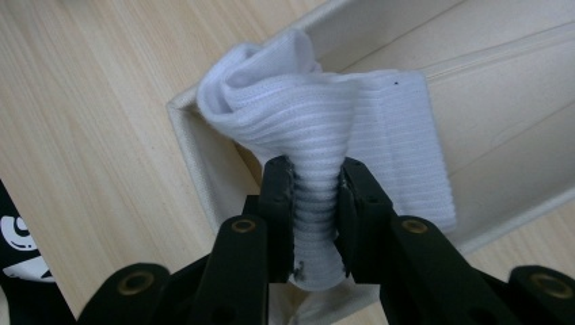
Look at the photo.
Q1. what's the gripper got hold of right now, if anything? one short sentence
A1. The gripper is pinching a white ribbed piece of fabric between its fingers.

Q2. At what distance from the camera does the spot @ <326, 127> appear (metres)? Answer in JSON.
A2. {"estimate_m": 0.091}

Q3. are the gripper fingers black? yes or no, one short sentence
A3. Yes, the gripper fingers are black.

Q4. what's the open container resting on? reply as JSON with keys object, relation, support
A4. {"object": "open container", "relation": "on", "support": "light wood-grain surface"}

